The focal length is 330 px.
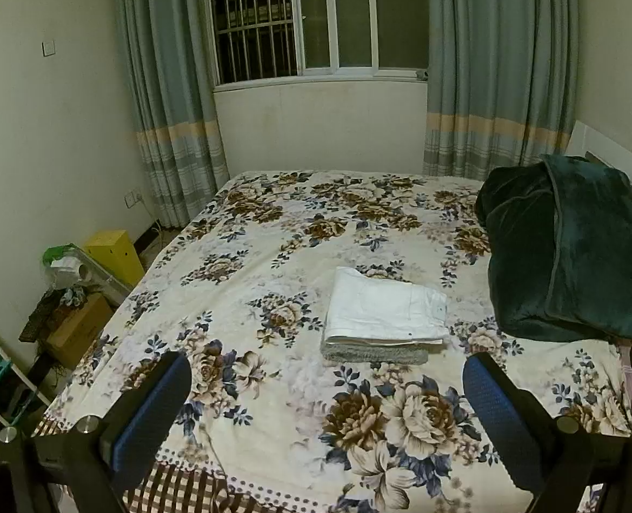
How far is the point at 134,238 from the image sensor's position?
238.9 centimetres

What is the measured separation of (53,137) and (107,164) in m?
0.54

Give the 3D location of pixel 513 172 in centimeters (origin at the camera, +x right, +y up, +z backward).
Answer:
(81.3, 34.9, -117.7)

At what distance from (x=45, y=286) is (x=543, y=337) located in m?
2.46

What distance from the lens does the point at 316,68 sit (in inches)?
77.58

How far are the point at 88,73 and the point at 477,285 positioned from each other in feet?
8.22

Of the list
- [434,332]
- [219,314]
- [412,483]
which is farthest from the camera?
[219,314]

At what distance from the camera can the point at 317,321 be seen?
1.01 m

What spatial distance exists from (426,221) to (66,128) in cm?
215.1

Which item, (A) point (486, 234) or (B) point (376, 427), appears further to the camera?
(A) point (486, 234)

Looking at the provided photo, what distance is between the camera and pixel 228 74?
2.16 metres

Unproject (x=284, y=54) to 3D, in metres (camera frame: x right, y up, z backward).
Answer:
(-0.228, 1.395, -2.000)

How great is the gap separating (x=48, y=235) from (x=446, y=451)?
2214mm

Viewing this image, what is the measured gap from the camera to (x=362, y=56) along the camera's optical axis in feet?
6.00

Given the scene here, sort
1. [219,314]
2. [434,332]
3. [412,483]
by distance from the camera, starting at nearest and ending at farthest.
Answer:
1. [412,483]
2. [434,332]
3. [219,314]

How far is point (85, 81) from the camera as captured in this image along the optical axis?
1576mm

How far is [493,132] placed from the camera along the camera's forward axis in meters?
1.68

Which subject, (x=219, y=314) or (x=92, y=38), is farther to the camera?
(x=92, y=38)

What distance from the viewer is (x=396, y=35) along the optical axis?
169.3cm

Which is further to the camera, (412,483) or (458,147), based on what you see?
(458,147)

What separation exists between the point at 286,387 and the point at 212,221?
100.8 cm

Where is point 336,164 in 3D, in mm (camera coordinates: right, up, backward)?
(133, 600, -2137)

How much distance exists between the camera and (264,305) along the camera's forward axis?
42.42 inches
